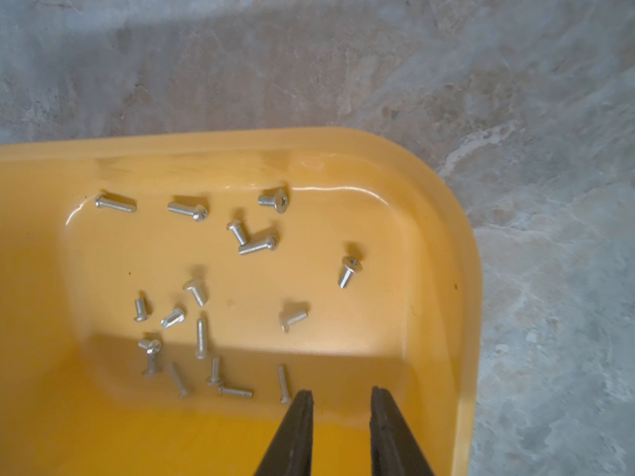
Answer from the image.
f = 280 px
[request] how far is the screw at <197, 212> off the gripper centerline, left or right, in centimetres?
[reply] Left: 8.2 cm
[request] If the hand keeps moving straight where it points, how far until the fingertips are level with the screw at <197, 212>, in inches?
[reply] About 3.4 in
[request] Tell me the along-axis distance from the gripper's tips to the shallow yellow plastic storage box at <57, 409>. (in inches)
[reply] About 2.0 in
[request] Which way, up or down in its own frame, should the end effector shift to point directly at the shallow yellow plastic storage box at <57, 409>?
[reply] Down
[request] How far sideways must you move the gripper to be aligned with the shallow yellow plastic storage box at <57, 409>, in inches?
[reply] Left: 7.0 in
